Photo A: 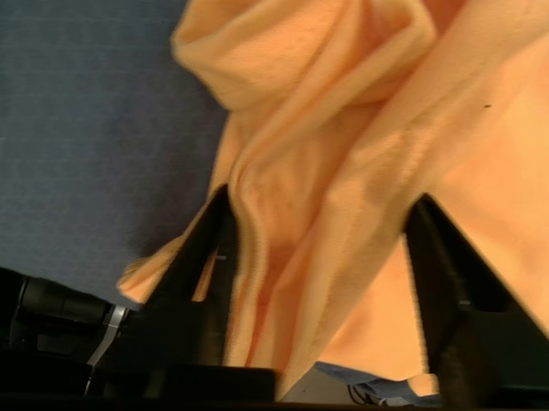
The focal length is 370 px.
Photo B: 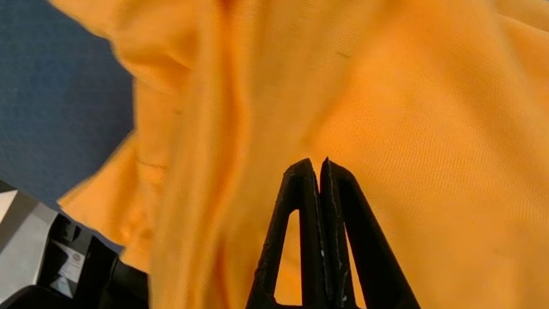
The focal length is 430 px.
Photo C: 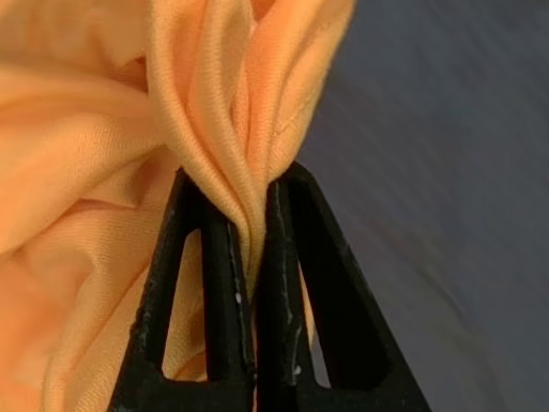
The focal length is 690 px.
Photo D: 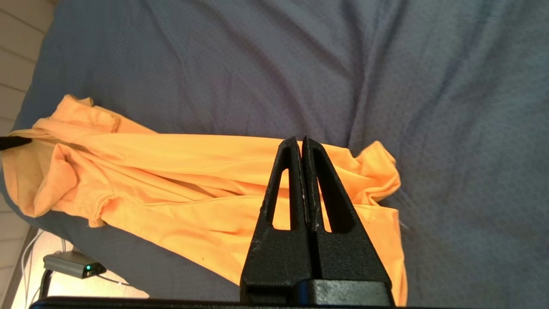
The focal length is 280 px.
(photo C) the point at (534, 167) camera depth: 302 mm.
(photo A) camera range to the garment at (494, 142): 126 mm.
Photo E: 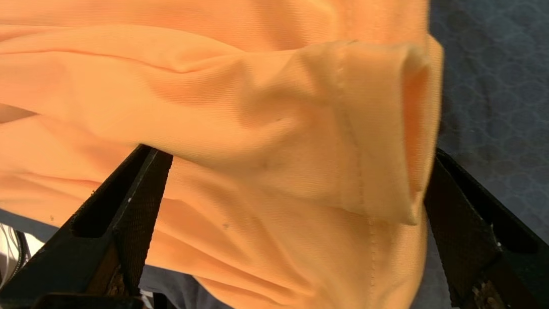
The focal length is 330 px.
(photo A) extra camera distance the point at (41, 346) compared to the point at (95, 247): 487 mm.
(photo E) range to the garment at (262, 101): 101 mm.
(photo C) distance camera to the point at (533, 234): 309 mm.
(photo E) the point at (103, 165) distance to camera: 158 mm.
